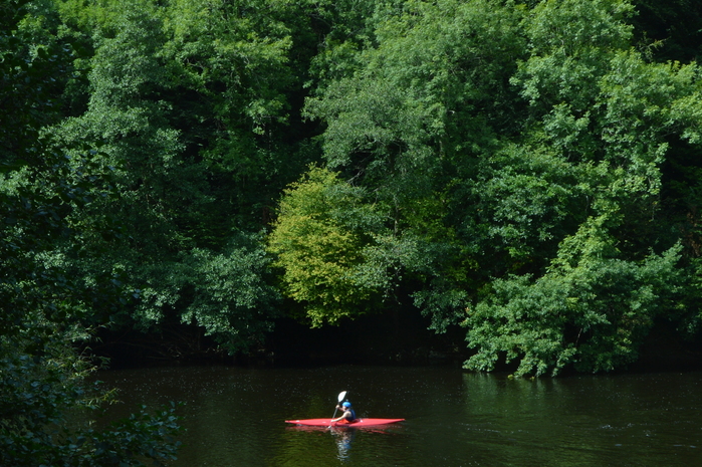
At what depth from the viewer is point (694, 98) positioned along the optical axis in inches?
1046

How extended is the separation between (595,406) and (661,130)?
9.83 m

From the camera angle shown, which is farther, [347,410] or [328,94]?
[328,94]

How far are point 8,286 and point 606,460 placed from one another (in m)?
11.5

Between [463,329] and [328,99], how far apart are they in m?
8.36

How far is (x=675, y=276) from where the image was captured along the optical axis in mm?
27154

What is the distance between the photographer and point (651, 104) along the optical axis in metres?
26.5

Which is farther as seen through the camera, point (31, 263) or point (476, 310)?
point (476, 310)

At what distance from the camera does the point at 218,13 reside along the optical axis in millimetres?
28327

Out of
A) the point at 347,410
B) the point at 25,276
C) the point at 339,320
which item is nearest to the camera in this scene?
the point at 25,276

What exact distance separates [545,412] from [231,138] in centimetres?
1304

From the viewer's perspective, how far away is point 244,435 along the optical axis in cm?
1714

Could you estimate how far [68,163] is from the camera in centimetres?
633

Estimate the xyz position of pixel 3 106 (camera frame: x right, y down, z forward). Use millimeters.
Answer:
(-2138, -777, 5972)

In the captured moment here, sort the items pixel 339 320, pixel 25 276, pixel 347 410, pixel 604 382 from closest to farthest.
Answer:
pixel 25 276, pixel 347 410, pixel 604 382, pixel 339 320

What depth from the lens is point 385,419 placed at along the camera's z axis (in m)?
18.6

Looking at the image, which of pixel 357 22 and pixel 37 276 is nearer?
pixel 37 276

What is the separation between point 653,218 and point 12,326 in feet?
84.2

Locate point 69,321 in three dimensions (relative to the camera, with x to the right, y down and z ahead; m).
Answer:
(-1.87, 0.59, 6.42)

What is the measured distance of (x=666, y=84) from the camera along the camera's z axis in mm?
27215

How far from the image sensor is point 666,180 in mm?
31853

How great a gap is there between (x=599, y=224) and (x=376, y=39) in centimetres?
871

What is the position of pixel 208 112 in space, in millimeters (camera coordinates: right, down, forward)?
(-4239, -3572, 28912)
